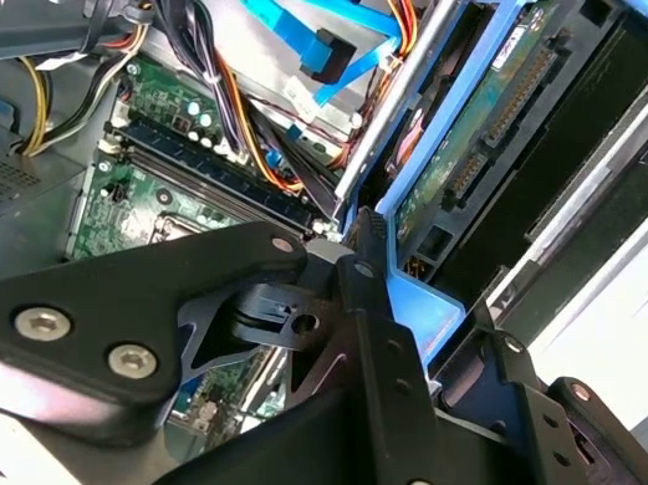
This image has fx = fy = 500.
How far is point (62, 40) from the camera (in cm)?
22.9
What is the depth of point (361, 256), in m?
0.12
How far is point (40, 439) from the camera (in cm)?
6.4
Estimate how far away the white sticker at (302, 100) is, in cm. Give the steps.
True span ≈ 2.5 cm
Edge pixels: (289, 81), (314, 117)
Apparent span = sqrt((314 - 289)^2 + (117 - 81)^2) = 44 px
Distance from the camera = focal length * true span / apparent span = 500 * 2.5 / 44 = 28.4 cm
